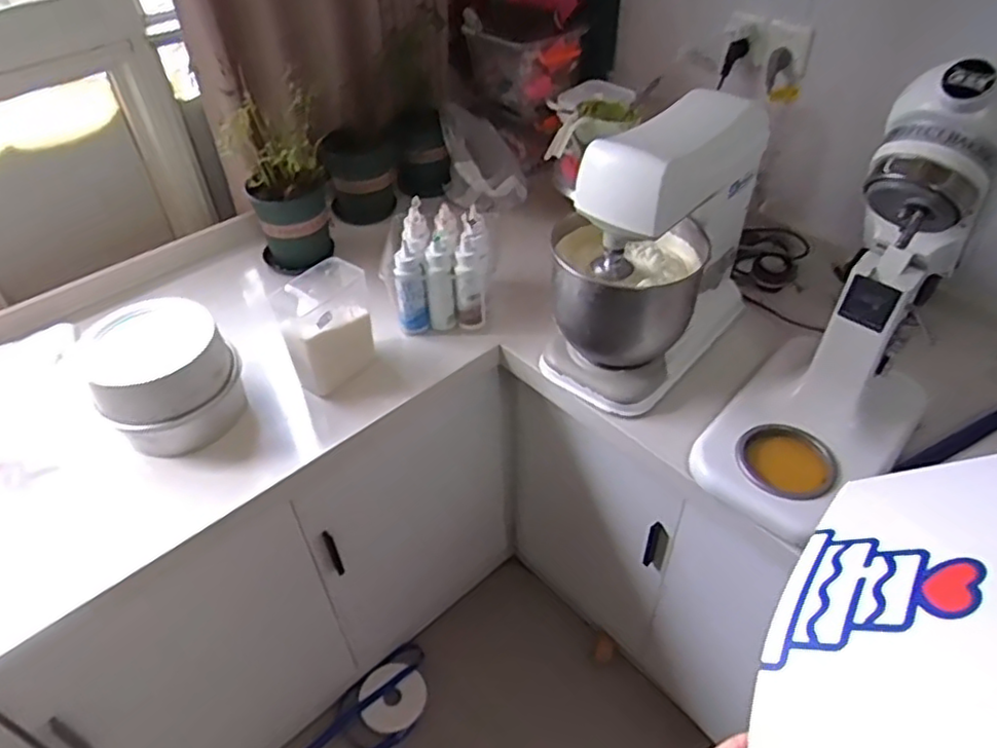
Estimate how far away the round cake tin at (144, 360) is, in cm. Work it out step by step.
Opposite edges: (90, 391), (219, 331)
Actual size ≈ 21.5 cm
Size in pixels = sqrt((219 - 90)^2 + (391 - 331)^2) = 142 px
Focal length ≈ 690 px
Distance = focal length * actual size / size in pixels = 690 * 21.5 / 142 = 104.5 cm
